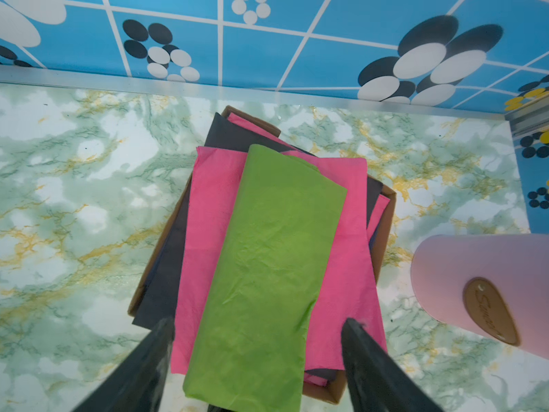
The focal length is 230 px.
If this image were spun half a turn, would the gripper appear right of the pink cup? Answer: Yes.
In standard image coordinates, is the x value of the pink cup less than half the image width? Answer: No.
